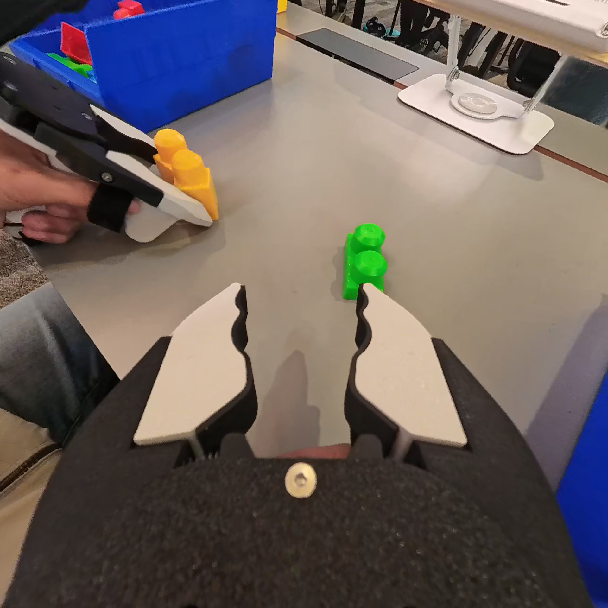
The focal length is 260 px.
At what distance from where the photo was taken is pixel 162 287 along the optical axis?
0.22 meters

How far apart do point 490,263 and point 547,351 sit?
95 mm

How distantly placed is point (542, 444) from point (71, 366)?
1.753ft

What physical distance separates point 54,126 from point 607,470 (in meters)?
0.39

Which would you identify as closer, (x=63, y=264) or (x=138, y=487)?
(x=138, y=487)

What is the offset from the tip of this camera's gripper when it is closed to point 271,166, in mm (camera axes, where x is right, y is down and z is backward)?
(-40, -162, -174)

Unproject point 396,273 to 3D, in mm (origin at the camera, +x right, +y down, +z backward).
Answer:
(91, -29, -249)

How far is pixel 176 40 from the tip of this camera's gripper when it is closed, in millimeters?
360

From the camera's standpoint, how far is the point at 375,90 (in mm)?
443

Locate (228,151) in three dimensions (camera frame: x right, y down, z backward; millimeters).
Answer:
(-97, -196, -327)

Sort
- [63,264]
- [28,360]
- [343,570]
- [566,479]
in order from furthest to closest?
[28,360] > [63,264] > [566,479] > [343,570]

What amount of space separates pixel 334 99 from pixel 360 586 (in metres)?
0.54

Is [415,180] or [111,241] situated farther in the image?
[415,180]

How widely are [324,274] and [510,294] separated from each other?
0.18 metres

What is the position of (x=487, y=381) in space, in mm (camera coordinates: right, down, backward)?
(145, 61, -201)

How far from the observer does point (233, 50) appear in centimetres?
35.3

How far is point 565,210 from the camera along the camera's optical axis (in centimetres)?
31.6

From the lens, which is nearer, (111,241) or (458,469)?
(458,469)

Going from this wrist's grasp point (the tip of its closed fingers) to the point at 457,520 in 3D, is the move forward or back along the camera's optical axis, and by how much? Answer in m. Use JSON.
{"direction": "back", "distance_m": 0.099}

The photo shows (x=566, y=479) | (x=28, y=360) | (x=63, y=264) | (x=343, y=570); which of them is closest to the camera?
(x=343, y=570)

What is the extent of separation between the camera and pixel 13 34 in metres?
0.14

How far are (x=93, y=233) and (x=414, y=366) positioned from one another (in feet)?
0.99

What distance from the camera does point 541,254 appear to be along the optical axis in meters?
0.28

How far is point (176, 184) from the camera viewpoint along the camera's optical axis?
0.23 metres

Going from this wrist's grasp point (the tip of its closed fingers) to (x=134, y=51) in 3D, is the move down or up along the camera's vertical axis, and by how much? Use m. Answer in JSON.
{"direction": "up", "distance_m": 0.257}

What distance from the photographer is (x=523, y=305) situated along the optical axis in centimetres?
24.0

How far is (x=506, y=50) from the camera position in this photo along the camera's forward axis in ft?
8.51
